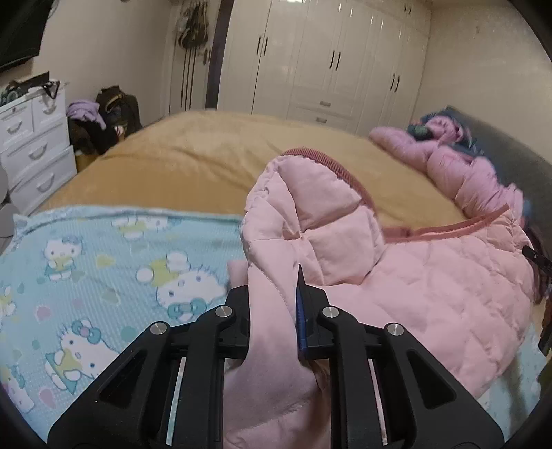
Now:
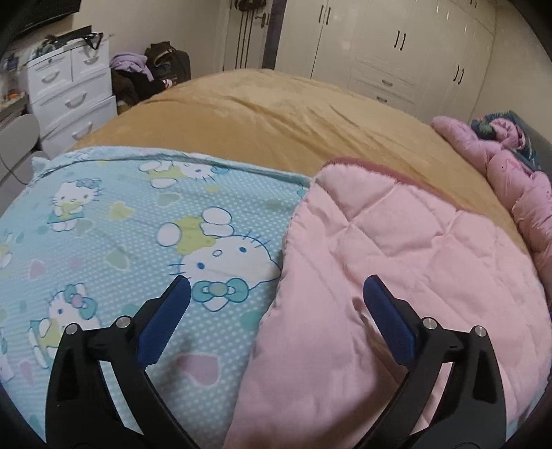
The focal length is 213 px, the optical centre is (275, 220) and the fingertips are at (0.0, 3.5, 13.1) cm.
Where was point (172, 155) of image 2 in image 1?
[136, 211]
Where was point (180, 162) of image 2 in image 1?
[143, 217]
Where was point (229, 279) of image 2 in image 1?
[192, 299]
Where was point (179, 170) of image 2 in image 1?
[143, 224]
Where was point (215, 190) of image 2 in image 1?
[173, 237]
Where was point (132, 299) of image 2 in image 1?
[127, 323]
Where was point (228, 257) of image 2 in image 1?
[189, 285]
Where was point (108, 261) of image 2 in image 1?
[103, 299]
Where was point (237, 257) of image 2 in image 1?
[196, 284]
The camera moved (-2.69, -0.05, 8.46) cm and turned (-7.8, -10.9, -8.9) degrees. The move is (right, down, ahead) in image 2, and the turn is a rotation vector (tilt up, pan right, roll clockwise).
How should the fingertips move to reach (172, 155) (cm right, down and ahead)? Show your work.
Match in image 1: (136, 211)
Lens distortion: too large to triangulate
Depth by eye ≈ 28.1 cm
Right of the camera ≈ -15.5 cm
Down from the camera ≈ -9.7 cm
Offset = (right, down, depth) − fingertips = (-15.5, -9.7, 28.1) − (0.0, 3.5, 13.1) = (-15.5, -13.2, 15.0) cm
Between the fingers? no
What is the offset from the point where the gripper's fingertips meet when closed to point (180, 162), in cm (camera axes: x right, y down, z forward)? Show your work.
Match in image 1: (143, 217)
Lens distortion: too large to triangulate
Depth by eye ≈ 28.3 cm
Right of the camera ≈ -14.0 cm
Down from the camera ≈ -8.5 cm
Offset = (right, down, depth) − fingertips = (-14.0, -8.5, 28.3) − (0.0, 3.5, 13.1) = (-14.0, -12.0, 15.2) cm
Between the fingers? no
